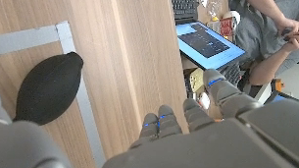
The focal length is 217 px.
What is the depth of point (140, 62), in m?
0.383
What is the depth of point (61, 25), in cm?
27.4
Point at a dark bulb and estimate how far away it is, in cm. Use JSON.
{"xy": [48, 86], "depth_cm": 21.3}
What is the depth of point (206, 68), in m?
0.528
